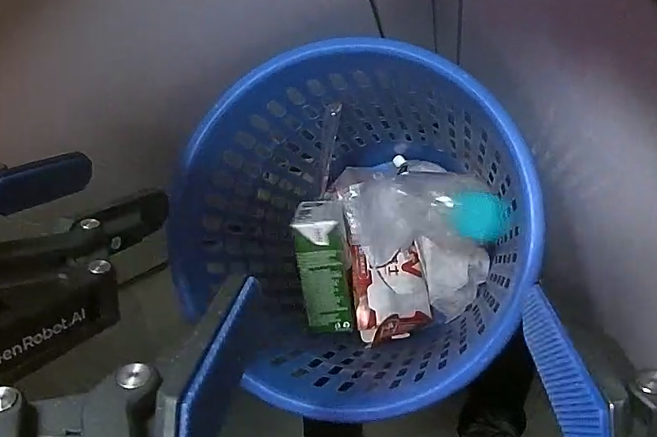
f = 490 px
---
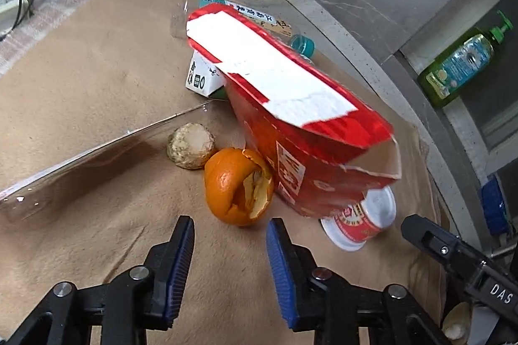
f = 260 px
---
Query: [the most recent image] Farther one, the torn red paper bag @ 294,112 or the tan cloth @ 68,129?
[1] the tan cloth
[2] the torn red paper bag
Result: 1
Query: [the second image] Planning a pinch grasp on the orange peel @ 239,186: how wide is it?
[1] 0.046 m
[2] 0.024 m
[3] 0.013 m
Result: 1
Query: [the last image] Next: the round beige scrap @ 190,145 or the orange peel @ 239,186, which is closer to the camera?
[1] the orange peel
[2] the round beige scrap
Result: 1
